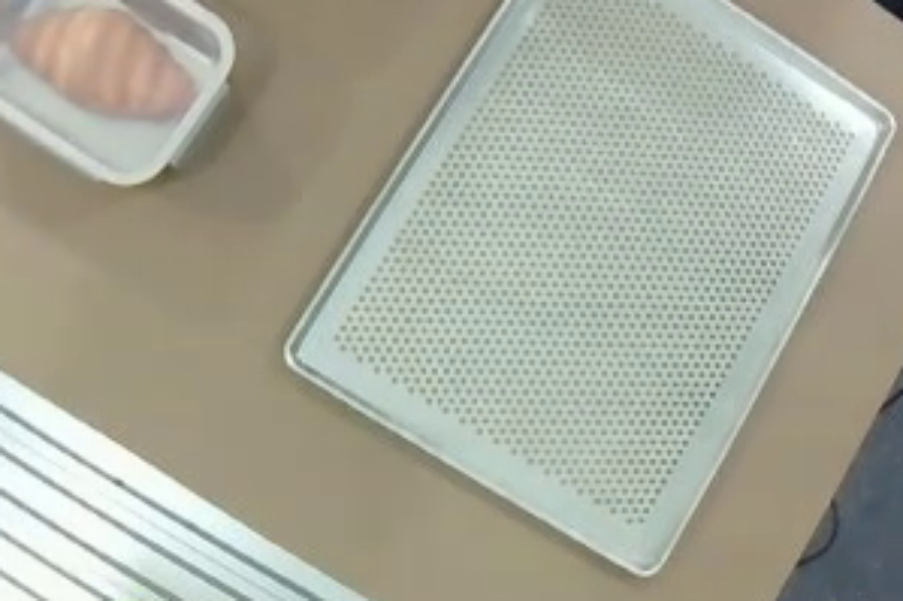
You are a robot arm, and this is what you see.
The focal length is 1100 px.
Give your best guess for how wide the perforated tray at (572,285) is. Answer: Best guess: 30.1 cm.
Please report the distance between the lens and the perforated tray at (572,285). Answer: That's 77.8 cm.
